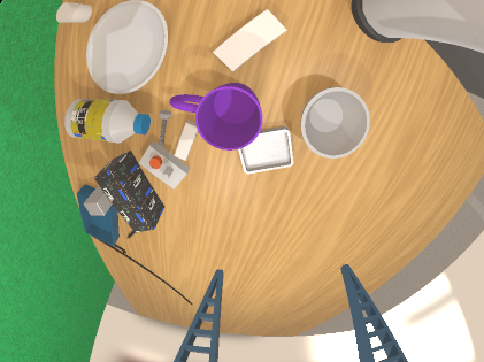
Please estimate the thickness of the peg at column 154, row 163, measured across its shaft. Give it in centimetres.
2

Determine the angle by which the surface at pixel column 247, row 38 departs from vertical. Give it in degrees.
90

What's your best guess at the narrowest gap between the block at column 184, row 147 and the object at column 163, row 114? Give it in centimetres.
2

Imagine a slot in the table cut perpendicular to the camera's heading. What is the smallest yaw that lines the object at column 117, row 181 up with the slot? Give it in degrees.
73

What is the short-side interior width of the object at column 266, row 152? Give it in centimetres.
6

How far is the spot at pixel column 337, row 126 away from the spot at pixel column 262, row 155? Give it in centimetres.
13

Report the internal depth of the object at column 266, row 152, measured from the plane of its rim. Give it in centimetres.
1

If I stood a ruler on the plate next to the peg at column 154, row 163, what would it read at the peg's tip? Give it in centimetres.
1

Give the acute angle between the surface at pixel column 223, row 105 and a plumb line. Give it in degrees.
90

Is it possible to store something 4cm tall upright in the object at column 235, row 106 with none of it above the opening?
yes

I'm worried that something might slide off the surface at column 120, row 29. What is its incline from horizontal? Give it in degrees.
1

